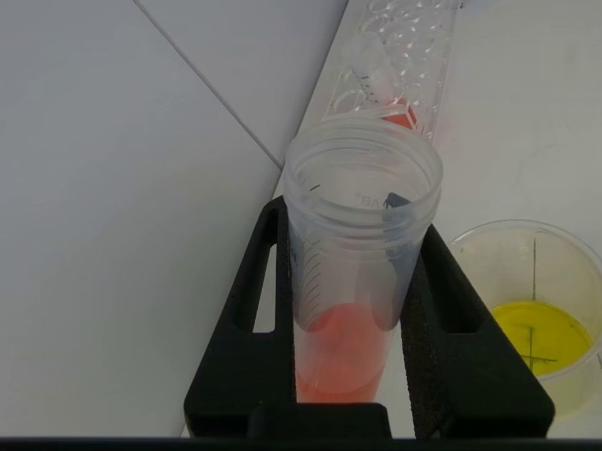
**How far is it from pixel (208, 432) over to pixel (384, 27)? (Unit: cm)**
52.6 centimetres

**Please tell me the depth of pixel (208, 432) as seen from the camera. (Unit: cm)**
6.6 centimetres

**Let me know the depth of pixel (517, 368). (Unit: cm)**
6.9 centimetres

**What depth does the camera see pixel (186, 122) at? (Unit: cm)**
38.4 centimetres

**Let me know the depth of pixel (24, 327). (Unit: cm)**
27.2 centimetres

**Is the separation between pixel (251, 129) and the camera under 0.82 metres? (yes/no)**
Yes

